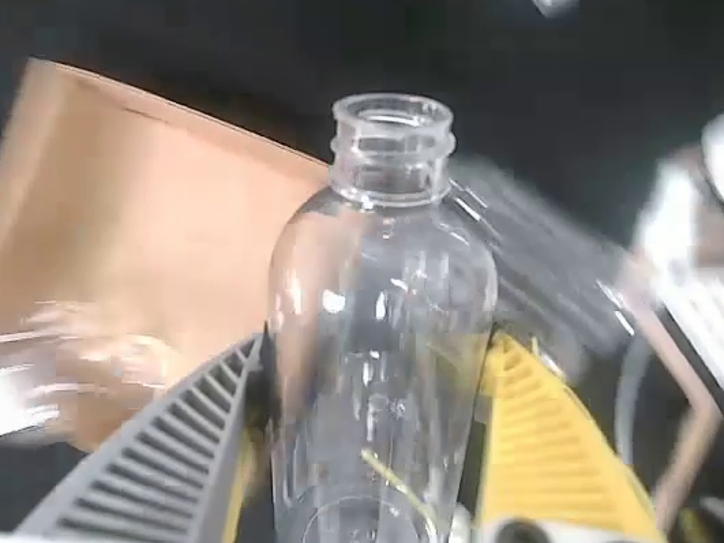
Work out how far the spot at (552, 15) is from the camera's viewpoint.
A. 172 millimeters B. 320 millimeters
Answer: B. 320 millimeters
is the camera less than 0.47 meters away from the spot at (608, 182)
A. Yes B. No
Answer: A. Yes
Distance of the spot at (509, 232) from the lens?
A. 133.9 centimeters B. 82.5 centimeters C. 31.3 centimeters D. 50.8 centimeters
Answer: C. 31.3 centimeters
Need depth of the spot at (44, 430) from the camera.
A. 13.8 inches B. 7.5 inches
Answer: A. 13.8 inches
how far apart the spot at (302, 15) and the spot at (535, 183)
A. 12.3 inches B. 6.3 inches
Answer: B. 6.3 inches
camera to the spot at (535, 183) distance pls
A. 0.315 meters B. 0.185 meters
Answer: A. 0.315 meters
